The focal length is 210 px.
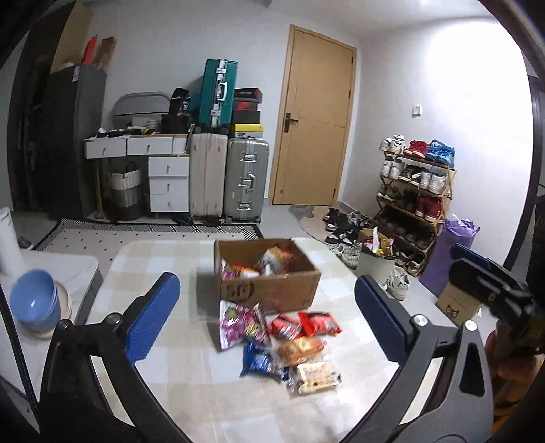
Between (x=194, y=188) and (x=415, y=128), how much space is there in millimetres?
2619

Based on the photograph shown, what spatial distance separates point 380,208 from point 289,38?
8.413 ft

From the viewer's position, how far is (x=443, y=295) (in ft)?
4.17

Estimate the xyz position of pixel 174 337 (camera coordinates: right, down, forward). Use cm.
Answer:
(-23.6, 28.9, 40.1)

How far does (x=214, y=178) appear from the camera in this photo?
1.91 m

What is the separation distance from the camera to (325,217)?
2.54 m

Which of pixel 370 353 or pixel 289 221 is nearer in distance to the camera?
pixel 370 353

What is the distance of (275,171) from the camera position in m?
2.77

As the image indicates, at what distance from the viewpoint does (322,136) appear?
9.332ft

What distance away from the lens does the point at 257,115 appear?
2.00 meters

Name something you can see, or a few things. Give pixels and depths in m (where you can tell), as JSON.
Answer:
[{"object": "matt brown cardboard box", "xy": [273, 290], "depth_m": 0.462}, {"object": "bowls", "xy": [34, 303]}, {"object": "snack packets", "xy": [290, 344], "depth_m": 0.382}, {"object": "checked desk", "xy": [164, 259], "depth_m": 0.665}]

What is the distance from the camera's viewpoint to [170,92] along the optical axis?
183.7 cm

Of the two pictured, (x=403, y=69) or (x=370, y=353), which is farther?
(x=403, y=69)

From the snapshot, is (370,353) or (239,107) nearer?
(370,353)

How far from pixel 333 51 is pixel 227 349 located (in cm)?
350.7

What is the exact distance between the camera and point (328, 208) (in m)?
3.11

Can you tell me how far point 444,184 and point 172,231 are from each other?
2624mm

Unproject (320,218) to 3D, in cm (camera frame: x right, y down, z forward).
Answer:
(60.7, 2.0, 266.6)
